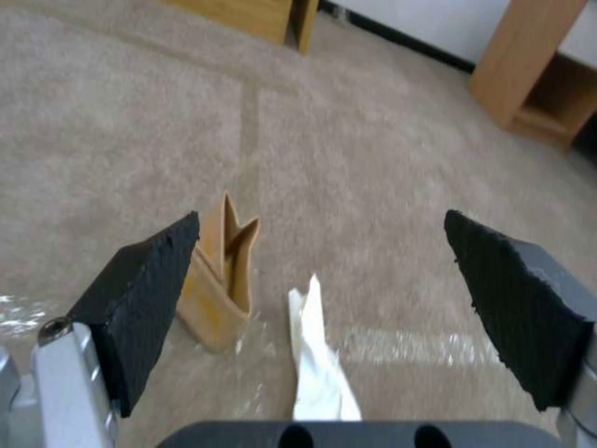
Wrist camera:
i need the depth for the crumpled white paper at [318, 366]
38.3 cm

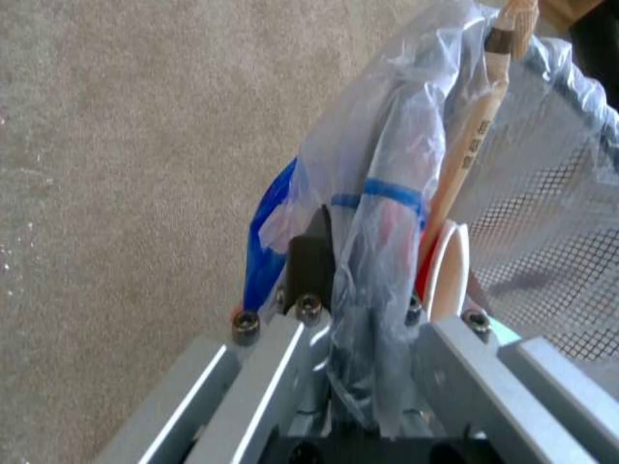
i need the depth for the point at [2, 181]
33.0 cm

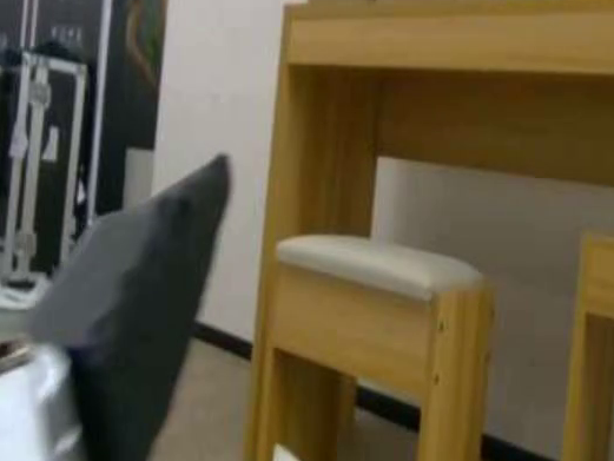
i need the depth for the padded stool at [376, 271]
96.8 cm

